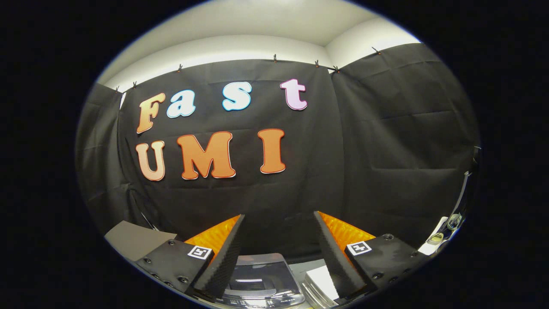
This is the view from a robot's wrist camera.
(1) In terms of distance to the camera, which is greater: pixel (190, 208) or pixel (384, 102)?
A. pixel (190, 208)
B. pixel (384, 102)
Solution: A. pixel (190, 208)
(2) What is the distance between the camera and pixel (207, 80)?
A. 40.6 cm
B. 72.8 cm
Solution: B. 72.8 cm
(3) Work out how far pixel (222, 132) is from the camera's viewpoint.
A. 79.0 cm
B. 245.1 cm
C. 139.2 cm
D. 44.9 cm
Solution: A. 79.0 cm
(4) What is the depth value of pixel (370, 119)?
A. 7.2 cm
B. 15.6 cm
C. 33.8 cm
D. 73.5 cm
Solution: D. 73.5 cm
